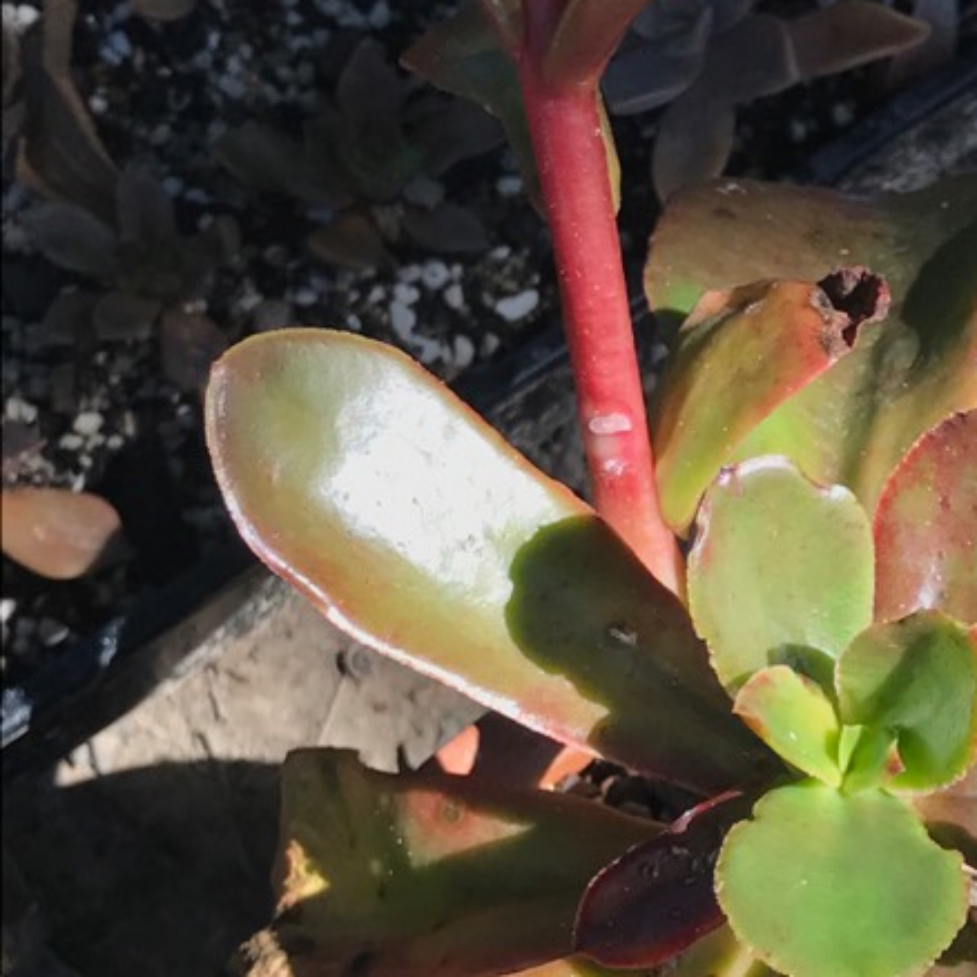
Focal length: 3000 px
A grasp on the red stem @ <598, 313> requires a jaw opening of about 0.8 cm.
The physical length of the thick fleshy leaf @ <460, 554> comes to roughly 8.7 cm.
The z-distance from the camera to the red stem @ <598, 313> is 39.4 cm.
